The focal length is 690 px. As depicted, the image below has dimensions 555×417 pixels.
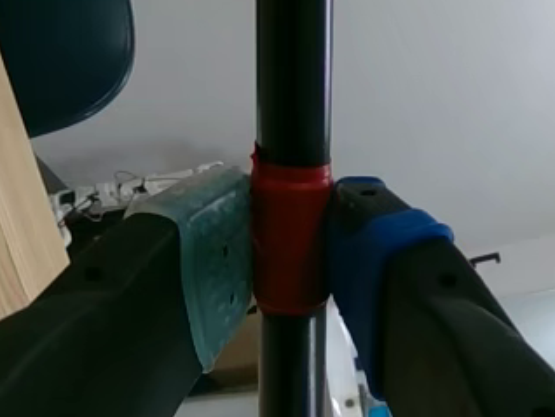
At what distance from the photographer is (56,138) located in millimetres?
1790

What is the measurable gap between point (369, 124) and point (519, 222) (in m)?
0.751

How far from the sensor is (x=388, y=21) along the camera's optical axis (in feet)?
4.888

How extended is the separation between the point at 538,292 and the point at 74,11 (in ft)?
6.544

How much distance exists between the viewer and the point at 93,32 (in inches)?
23.09

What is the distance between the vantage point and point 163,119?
1738mm

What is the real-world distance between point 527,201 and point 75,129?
134.2 cm

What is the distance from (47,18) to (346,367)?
1.695 metres

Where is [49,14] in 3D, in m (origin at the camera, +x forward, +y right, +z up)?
(0.576, -0.186, 0.160)

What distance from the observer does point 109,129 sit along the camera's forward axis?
5.794 feet

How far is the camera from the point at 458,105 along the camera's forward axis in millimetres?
1720

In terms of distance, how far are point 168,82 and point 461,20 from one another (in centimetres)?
69.3

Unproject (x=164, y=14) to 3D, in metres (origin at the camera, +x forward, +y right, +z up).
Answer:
(1.465, -0.236, 0.411)

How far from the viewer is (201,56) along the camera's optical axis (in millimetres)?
1563

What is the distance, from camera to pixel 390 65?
160.5cm

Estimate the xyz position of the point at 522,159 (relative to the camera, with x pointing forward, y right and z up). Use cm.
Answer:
(191.2, 71.0, 14.1)

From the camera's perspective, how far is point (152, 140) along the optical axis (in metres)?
1.802
